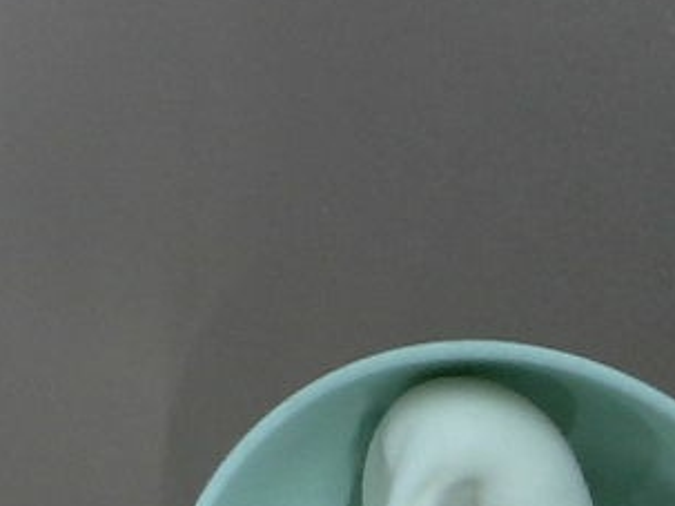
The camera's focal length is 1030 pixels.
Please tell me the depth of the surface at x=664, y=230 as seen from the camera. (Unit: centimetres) 25.5 centimetres
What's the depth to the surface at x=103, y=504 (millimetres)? 284 millimetres
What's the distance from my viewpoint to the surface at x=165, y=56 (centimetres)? 28.6 centimetres
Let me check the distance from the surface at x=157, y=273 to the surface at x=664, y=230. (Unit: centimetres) 13.3 centimetres
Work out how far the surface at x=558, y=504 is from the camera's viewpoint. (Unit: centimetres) 21.6 centimetres
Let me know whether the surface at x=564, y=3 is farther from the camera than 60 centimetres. no
